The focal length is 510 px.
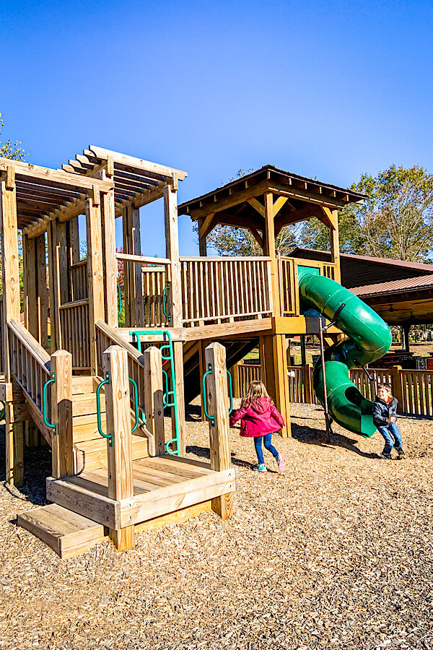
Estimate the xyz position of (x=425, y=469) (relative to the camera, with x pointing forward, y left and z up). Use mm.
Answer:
(7766, -3162, -2190)

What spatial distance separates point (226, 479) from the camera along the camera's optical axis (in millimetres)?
5242

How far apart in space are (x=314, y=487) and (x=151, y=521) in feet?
9.47

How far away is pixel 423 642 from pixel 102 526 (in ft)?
8.66

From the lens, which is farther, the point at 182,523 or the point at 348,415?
the point at 348,415

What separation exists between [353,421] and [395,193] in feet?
112

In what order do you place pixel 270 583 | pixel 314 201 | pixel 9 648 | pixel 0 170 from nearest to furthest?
pixel 9 648 → pixel 270 583 → pixel 0 170 → pixel 314 201

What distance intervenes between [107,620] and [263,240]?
9.75 m

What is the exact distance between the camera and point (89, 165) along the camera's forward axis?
7.92 m

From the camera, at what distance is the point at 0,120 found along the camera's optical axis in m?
21.3

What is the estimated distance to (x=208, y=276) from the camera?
9.72 metres

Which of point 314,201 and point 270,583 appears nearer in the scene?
point 270,583

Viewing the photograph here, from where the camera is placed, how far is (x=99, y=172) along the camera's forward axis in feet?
25.5

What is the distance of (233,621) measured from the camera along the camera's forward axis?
346cm

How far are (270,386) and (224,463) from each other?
5.72 m

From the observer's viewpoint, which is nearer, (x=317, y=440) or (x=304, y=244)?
(x=317, y=440)

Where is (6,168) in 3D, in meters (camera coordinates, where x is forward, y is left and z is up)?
(6.98, 2.86, 2.13)

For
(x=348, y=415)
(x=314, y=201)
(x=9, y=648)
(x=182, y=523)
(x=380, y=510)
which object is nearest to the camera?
(x=9, y=648)

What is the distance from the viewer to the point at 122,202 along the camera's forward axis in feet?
31.3

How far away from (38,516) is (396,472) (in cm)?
517

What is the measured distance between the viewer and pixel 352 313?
1003 centimetres

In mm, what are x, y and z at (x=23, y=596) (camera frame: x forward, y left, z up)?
(3795, 1428, -2010)

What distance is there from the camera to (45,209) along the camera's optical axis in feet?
29.6
